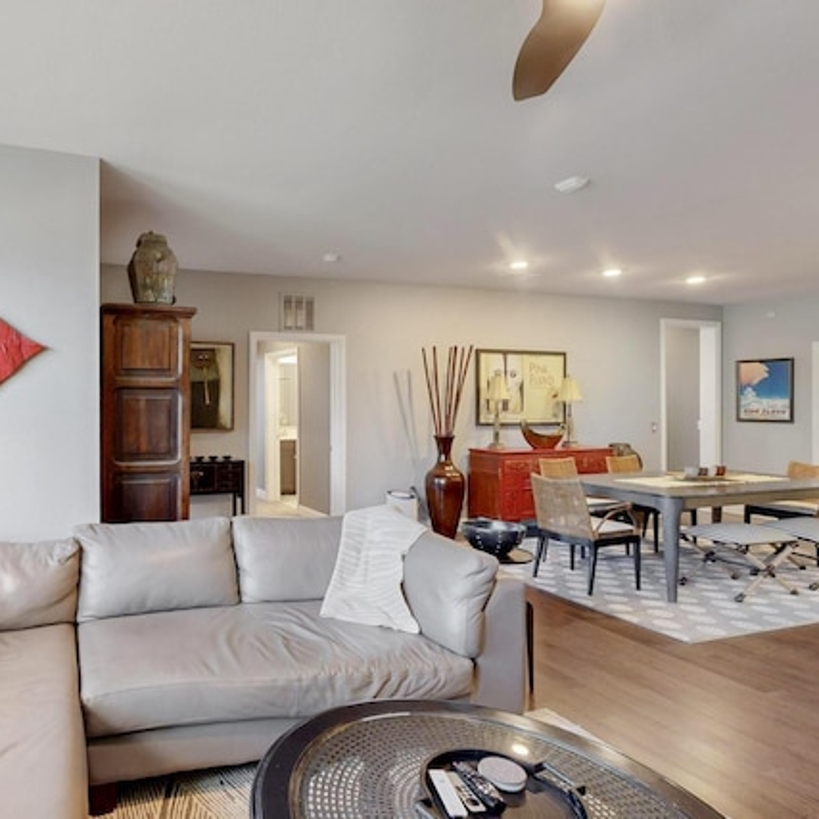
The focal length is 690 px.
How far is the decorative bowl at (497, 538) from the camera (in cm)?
300.0
